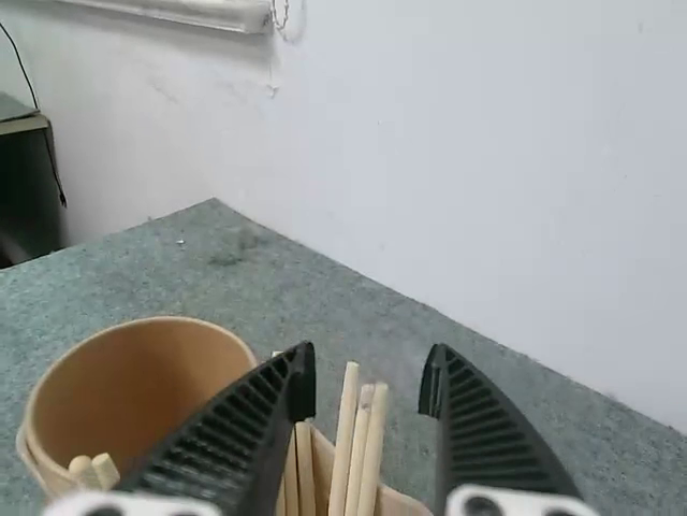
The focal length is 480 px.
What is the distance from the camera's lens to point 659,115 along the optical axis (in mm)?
365

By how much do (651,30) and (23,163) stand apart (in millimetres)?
1402

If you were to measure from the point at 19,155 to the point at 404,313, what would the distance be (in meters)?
1.219

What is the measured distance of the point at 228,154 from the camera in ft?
2.355

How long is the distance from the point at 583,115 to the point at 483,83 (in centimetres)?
9.3

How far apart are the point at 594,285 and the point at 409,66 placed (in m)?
0.275

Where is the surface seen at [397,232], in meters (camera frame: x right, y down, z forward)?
(0.053, -0.031, 0.570)

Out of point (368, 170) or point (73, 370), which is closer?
point (73, 370)

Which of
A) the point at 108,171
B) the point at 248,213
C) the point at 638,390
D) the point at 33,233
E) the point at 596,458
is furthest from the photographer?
the point at 33,233

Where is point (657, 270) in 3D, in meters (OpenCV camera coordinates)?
(0.254, 0.010, 0.405)

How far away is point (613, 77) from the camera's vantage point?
0.376 meters

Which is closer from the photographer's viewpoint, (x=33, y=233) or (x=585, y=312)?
(x=585, y=312)

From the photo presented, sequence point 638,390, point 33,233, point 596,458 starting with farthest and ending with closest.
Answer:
1. point 33,233
2. point 638,390
3. point 596,458

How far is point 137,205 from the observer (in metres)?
0.967

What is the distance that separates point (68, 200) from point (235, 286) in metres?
0.906

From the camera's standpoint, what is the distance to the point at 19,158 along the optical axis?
1.252 m

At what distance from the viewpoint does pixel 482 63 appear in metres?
0.438

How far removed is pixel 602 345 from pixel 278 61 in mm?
480

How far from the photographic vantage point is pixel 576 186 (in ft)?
1.386

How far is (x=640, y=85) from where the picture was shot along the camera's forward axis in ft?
1.202

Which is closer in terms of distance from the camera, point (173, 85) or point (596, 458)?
point (596, 458)

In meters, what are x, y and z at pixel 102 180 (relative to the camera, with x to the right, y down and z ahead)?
(-0.529, -0.167, 1.031)

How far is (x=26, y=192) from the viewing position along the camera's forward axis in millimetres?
1339
